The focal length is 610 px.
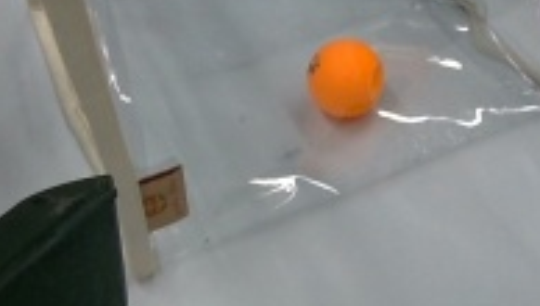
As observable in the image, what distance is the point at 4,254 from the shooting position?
0.229 ft

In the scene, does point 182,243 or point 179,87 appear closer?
point 182,243

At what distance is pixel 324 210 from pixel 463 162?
0.077 metres

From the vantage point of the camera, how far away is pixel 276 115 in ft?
1.072

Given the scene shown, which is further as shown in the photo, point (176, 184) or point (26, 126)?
point (26, 126)

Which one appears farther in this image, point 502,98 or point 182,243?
point 502,98

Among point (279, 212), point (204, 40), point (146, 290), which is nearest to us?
point (146, 290)

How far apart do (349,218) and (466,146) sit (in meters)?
0.077

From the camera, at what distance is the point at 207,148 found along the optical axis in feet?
1.033

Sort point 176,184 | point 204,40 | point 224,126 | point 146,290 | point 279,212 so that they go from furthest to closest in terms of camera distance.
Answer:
1. point 204,40
2. point 224,126
3. point 279,212
4. point 146,290
5. point 176,184

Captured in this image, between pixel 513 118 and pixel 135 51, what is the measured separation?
0.714 ft

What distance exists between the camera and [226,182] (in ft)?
0.990

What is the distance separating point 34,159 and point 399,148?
0.597 ft

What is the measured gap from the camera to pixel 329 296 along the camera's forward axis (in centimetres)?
26.1

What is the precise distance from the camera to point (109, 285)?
0.084m

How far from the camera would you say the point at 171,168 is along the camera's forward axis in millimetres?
233

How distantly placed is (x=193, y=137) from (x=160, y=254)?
69 millimetres

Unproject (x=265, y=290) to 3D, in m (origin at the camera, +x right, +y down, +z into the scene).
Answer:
(-0.001, 0.060, 0.264)

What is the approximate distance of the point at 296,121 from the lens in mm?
323

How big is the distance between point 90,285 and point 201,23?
12.27 inches

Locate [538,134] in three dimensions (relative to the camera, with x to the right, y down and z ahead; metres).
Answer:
(0.144, -0.010, 0.309)

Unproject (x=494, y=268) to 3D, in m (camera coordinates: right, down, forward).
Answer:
(0.102, 0.053, 0.263)

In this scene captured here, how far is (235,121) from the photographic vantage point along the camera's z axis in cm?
32.5
